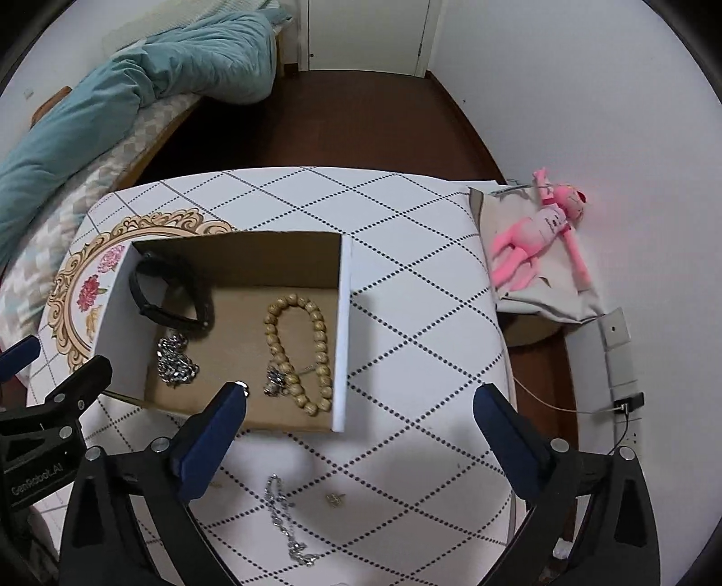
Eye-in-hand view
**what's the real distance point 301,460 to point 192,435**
approx 13.1 cm

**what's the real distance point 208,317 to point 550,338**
approx 83.4 cm

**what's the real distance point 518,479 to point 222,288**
approx 24.3 cm

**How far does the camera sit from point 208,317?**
Roughly 21.1 cm from the viewpoint.

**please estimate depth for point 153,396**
I'd estimate 17.9 cm.

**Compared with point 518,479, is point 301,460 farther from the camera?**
Yes.

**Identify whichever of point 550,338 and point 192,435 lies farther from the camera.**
Point 550,338 is farther.

